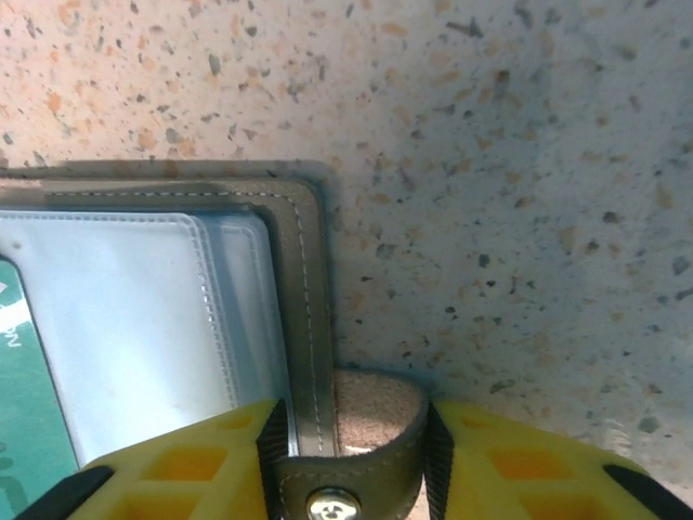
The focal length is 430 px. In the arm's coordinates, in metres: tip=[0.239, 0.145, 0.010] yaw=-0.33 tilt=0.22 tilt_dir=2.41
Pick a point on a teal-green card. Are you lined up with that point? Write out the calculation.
Teal-green card: pixel (37, 457)
Going straight down, the gripper lands at: (354, 421)
Offset right in the picture ~ -0.080 m
Offset up in the picture ~ -0.018 m
Picture right, in the arm's axes = (cos(yaw), sin(yaw)) = (cos(-0.33), sin(-0.33)) = (0.946, -0.324)
Picture up, in the arm's axes = (-sin(yaw), cos(yaw)) = (0.324, 0.946)
Move = offset right * picture right + offset up * picture up = -0.080 * (0.946, -0.324) + (-0.018) * (0.324, 0.946) = (-0.082, 0.009) m
Goal = tip + move = (0.239, 0.145) + (-0.082, 0.009) = (0.157, 0.154) m
Distance to move = sqrt((-0.082)**2 + 0.009**2) = 0.082 m
Lined up (within 0.02 m)? 0.082 >= 0.02, so no
